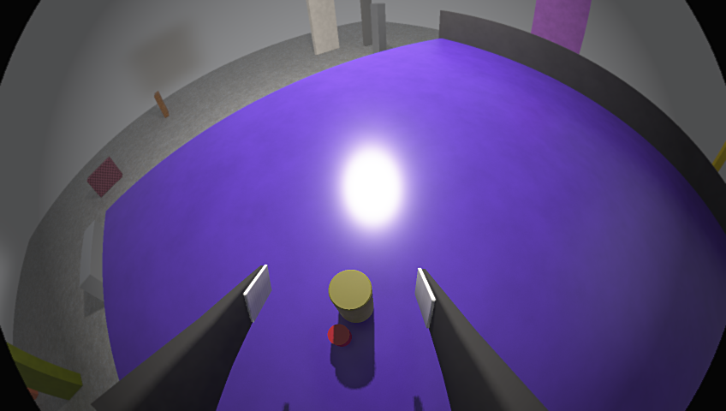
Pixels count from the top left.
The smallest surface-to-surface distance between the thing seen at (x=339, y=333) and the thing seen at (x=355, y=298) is 0.6 centimeters.
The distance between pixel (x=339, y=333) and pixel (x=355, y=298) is 3.8 centimeters.
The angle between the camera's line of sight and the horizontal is 51 deg.
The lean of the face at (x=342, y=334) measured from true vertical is 90 deg.
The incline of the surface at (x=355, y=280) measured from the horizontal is 0 deg.
